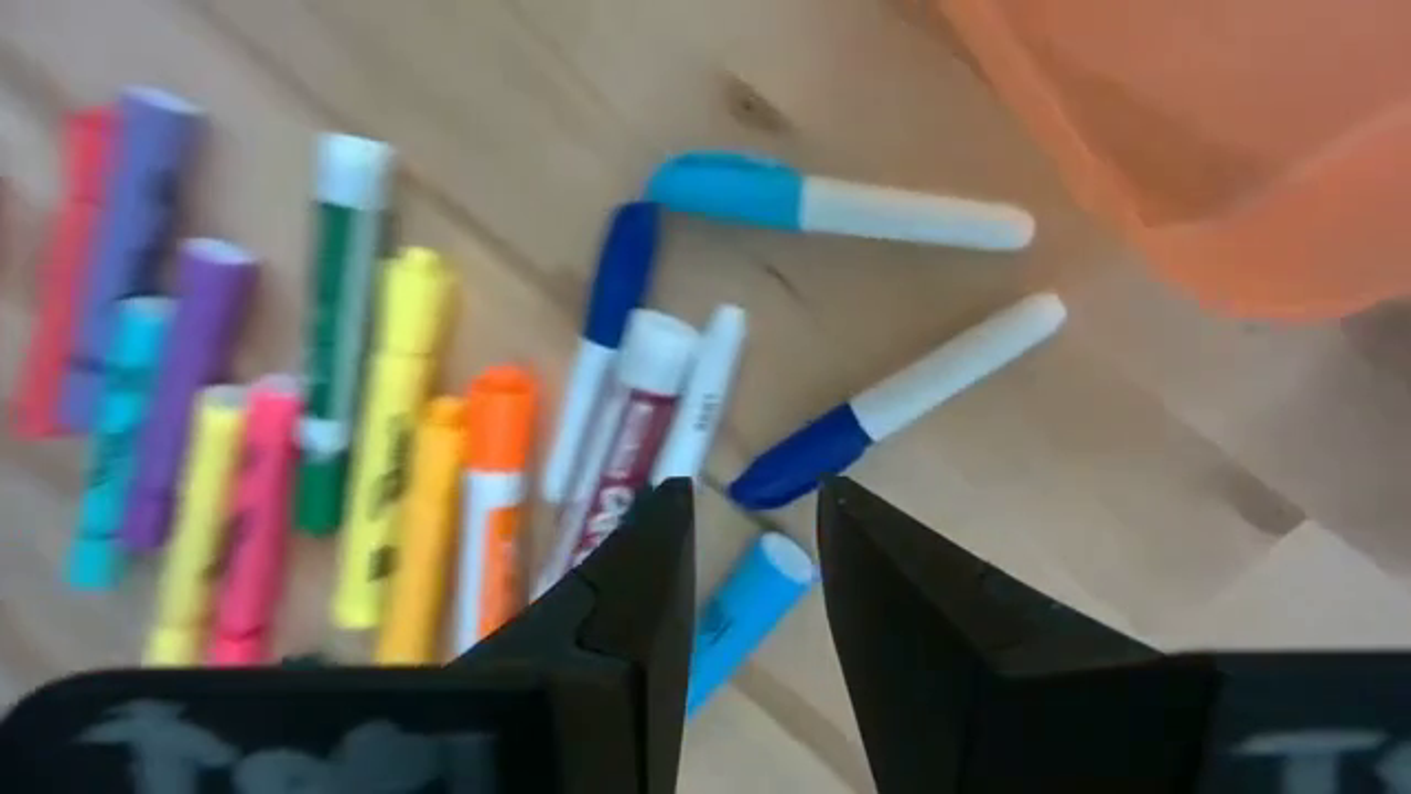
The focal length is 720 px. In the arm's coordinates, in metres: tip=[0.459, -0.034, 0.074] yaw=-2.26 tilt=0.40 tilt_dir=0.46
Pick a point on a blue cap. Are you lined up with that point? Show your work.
Blue cap: pixel (825, 448)
Spot straight below the gripper: (850, 422)
Gap right in the image ~ -0.006 m
Gap up in the image ~ -0.007 m
Image right, in the arm's axes = (cos(yaw), sin(yaw)) = (cos(-2.26), sin(-2.26)) = (-0.636, -0.772)
Image up, in the arm's axes = (-sin(yaw), cos(yaw)) = (0.772, -0.636)
Move = gap right * image right + gap up * image up = -0.006 * (-0.636, -0.772) + (-0.007) * (0.772, -0.636) = (-0.002, 0.009) m
Target = tip + move = (0.459, -0.034) + (-0.002, 0.009) = (0.457, -0.025) m
Length of the move = sqrt((-0.002)**2 + 0.009**2) = 0.009 m
Lined up (within 0.02 m)? 0.009 < 0.02, so yes
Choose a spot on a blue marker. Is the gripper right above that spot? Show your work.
Blue marker: pixel (728, 186)
Spot straight below the gripper: (850, 422)
Gap right in the image ~ -0.030 m
Gap up in the image ~ 0.054 m
Image right, in the arm's axes = (cos(yaw), sin(yaw)) = (cos(-2.26), sin(-2.26)) = (-0.636, -0.772)
Image up, in the arm's axes = (-sin(yaw), cos(yaw)) = (0.772, -0.636)
Move = gap right * image right + gap up * image up = -0.030 * (-0.636, -0.772) + 0.054 * (0.772, -0.636) = (0.061, -0.011) m
Target = tip + move = (0.459, -0.034) + (0.061, -0.011) = (0.520, -0.045) m
Length of the move = sqrt(0.061**2 + (-0.011)**2) = 0.062 m
Lined up (within 0.02 m)? 0.062 >= 0.02, so no
